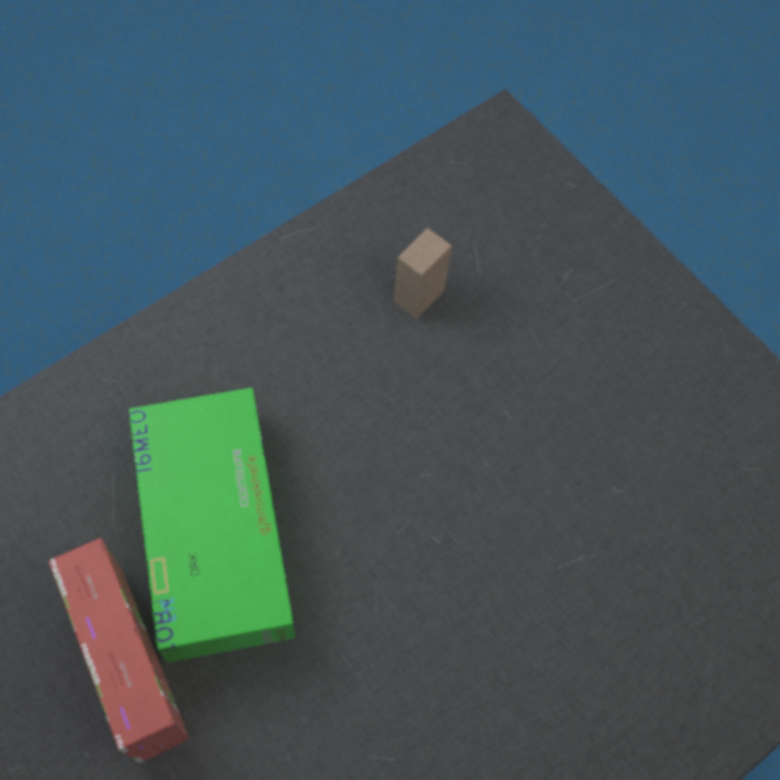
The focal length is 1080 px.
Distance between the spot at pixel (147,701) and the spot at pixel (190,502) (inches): 6.3
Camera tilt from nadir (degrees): 25
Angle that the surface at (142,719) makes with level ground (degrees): 0
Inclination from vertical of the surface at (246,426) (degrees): 90
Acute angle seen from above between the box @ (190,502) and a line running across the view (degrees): 78
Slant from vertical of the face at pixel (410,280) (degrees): 0
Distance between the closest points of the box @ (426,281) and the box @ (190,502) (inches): 6.5
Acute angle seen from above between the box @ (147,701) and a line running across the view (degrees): 64
